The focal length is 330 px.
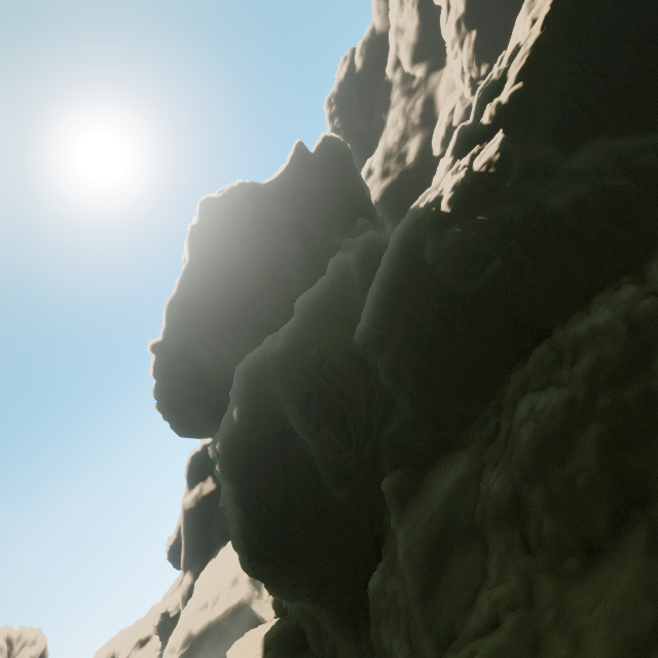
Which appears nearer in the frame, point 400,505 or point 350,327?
point 400,505

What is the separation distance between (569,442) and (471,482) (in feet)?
17.0

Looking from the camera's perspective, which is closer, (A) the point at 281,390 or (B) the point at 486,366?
(B) the point at 486,366

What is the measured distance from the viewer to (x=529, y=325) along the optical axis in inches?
650

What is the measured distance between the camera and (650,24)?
49.2ft

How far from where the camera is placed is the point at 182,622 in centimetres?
7175

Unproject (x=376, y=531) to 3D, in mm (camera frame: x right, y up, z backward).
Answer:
(3483, -14718, -23969)

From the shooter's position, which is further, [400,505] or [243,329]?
[243,329]

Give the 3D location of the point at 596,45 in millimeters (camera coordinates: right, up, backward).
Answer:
(13038, 13788, -16016)

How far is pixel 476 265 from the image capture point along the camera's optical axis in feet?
53.4

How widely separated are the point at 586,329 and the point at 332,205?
1594 inches

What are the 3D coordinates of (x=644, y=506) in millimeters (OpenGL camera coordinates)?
(8822, -4965, -9211)

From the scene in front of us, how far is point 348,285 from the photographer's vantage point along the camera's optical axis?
28.9m

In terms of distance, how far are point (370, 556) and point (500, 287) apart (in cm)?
2008

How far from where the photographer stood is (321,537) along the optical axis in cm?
2253

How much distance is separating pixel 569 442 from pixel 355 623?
20.5 metres

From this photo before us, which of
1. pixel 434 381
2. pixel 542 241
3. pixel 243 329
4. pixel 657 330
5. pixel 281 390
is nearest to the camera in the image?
pixel 657 330

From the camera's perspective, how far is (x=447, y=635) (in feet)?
38.9

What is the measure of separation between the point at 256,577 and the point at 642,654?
2098cm

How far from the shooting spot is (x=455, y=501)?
15141 mm

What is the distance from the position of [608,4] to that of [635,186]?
875 cm

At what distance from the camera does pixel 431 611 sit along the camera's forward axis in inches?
503

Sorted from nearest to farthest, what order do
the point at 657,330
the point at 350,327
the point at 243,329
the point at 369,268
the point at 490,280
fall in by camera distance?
the point at 657,330 → the point at 490,280 → the point at 350,327 → the point at 369,268 → the point at 243,329
